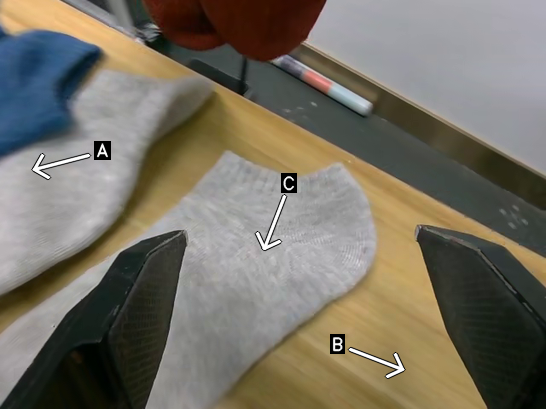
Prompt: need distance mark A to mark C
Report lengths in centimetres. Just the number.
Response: 12.8

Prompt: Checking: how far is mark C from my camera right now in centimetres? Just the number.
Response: 17.0

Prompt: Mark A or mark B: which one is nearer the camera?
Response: mark B

